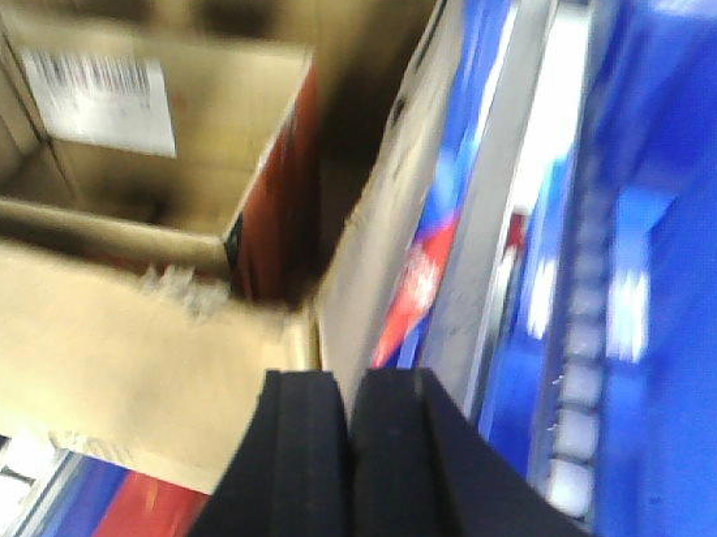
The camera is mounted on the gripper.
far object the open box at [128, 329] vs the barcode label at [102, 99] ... the barcode label
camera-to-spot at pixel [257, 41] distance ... 0.486 meters
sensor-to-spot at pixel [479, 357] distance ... 0.387 meters
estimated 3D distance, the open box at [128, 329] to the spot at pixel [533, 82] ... 0.436 meters
